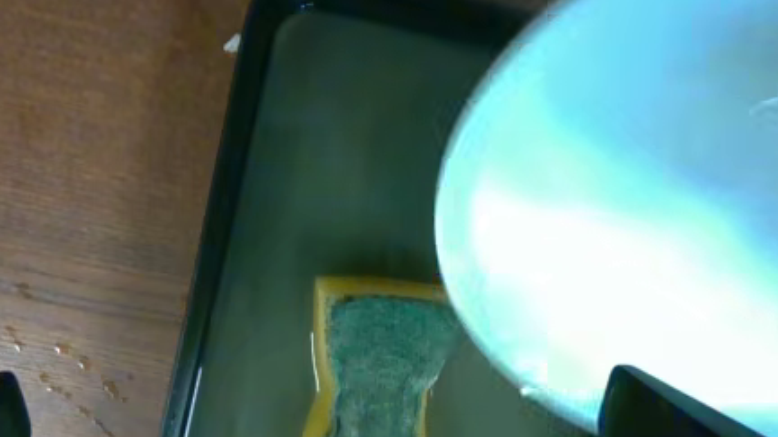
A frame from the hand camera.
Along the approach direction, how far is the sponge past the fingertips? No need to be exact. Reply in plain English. Ignoring sideways offset, the sponge is ahead of the fingertips along the tool axis by 108 mm.
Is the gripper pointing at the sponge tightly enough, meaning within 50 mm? No.
